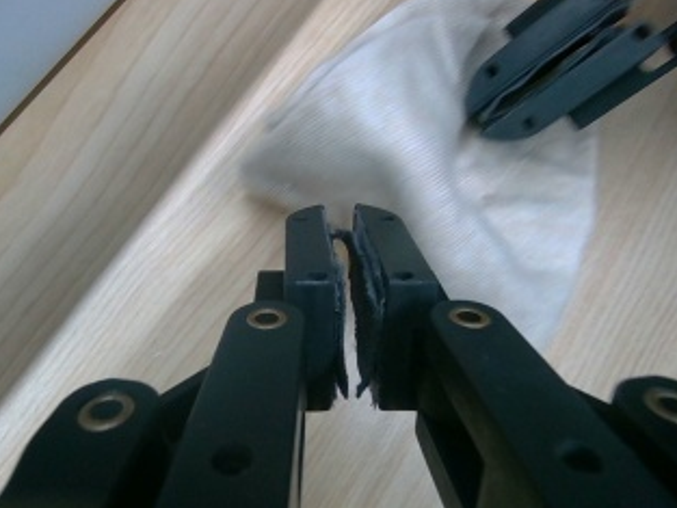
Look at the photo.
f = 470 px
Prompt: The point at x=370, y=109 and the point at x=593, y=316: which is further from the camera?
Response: the point at x=593, y=316

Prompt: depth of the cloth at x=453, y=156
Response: 4.4 in

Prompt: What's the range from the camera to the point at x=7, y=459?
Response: 4.2 in

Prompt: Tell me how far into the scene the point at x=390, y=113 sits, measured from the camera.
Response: 4.1 in

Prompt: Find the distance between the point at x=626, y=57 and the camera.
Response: 4.1 in

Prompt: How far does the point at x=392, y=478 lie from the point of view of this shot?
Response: 4.9 in

